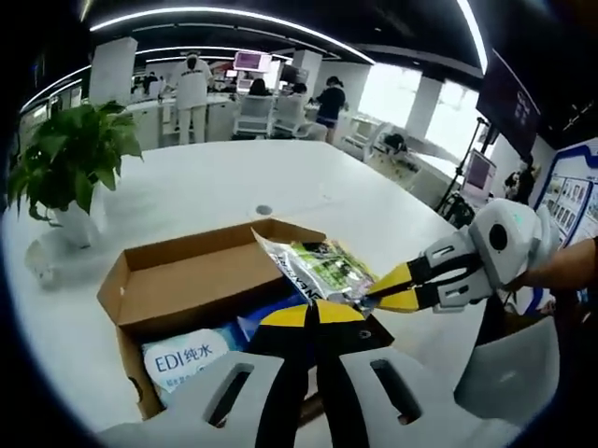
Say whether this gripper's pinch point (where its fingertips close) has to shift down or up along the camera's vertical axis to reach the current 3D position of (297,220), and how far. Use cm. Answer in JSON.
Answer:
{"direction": "up", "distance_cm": 3.9}

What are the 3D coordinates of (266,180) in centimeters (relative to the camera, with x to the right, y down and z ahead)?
(-13.0, -11.4, 61.7)

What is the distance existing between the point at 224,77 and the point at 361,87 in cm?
406.8

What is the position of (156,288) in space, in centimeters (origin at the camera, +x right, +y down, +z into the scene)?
(-20.8, 10.0, 20.0)

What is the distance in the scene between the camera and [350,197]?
2.138 ft

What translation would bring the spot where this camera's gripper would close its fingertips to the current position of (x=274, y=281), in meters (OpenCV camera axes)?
(-0.039, 0.031, 0.113)

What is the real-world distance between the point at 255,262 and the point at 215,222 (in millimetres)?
184

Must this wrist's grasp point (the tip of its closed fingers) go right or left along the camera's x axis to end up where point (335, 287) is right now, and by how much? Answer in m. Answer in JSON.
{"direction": "right", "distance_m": 0.028}

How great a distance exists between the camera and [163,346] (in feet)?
0.458

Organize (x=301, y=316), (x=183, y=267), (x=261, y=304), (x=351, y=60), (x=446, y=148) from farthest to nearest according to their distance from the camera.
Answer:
(x=351, y=60)
(x=446, y=148)
(x=183, y=267)
(x=261, y=304)
(x=301, y=316)

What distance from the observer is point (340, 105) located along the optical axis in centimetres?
292.4

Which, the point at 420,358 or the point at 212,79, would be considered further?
the point at 212,79

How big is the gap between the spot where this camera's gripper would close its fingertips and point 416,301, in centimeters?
10.5

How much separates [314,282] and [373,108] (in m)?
5.678

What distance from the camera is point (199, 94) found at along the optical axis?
184.3cm

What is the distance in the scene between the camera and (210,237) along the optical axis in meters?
0.317

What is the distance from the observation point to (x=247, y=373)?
5.2 cm

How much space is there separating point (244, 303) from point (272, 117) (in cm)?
278.8

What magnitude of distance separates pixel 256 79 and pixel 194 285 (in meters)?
2.758

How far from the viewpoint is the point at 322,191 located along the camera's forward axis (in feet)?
2.098

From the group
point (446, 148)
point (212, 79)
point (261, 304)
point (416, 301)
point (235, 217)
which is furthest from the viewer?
point (446, 148)

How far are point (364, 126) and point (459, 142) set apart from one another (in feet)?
7.578

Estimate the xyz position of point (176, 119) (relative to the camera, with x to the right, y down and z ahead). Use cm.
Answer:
(-182.8, -135.4, 206.6)

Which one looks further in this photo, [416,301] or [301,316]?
[416,301]

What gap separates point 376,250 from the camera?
46.0 centimetres

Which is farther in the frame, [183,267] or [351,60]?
[351,60]

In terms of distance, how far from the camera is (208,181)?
1.766 ft
